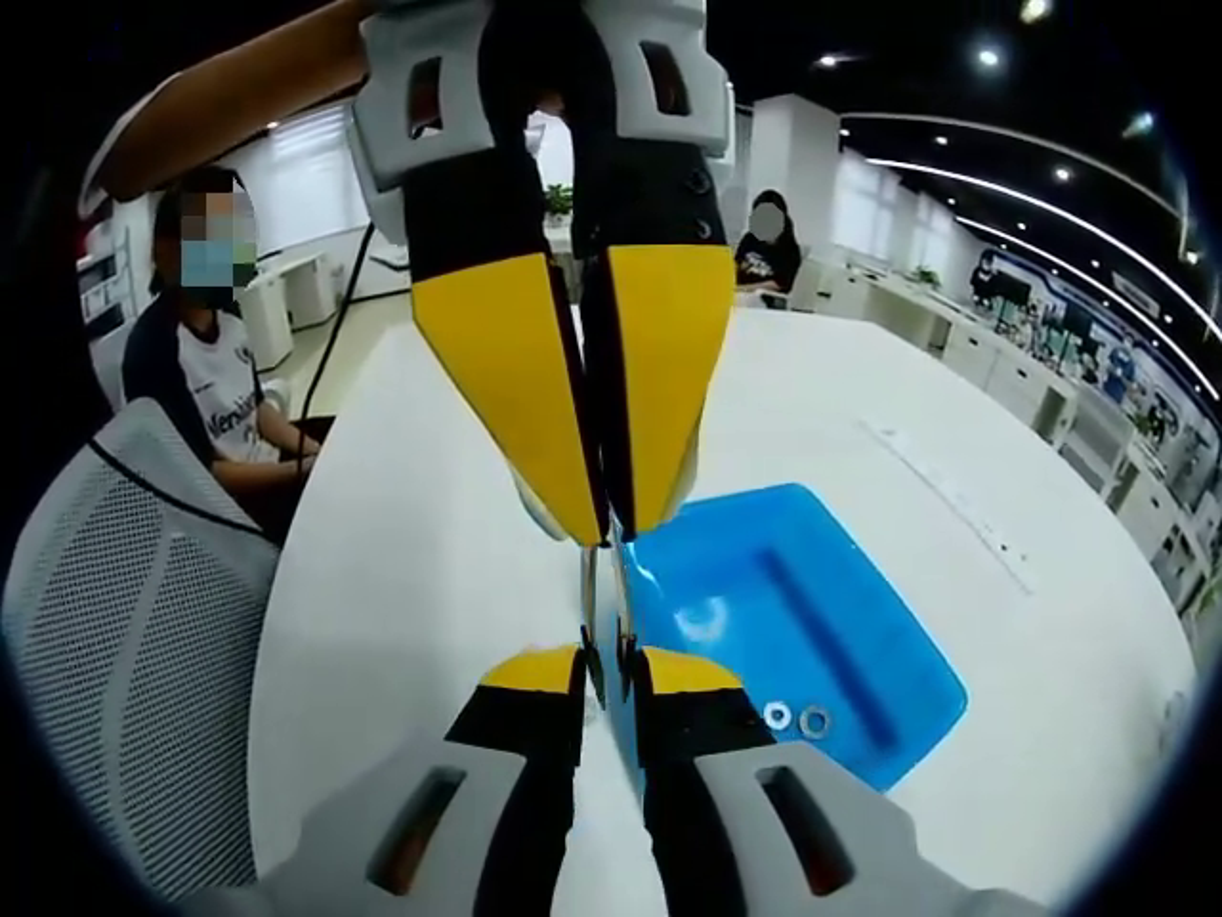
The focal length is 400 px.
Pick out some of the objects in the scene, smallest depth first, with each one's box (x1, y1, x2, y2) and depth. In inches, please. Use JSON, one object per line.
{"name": "metal washer", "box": [764, 701, 792, 732], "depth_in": 6.2}
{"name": "blue plastic tray", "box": [626, 485, 966, 791], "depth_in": 8.8}
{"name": "green potted plant", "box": [544, 183, 573, 225], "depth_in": 98.7}
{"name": "white cabinet", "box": [815, 269, 871, 319], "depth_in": 99.7}
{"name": "white cabinet", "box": [277, 254, 336, 331], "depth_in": 108.8}

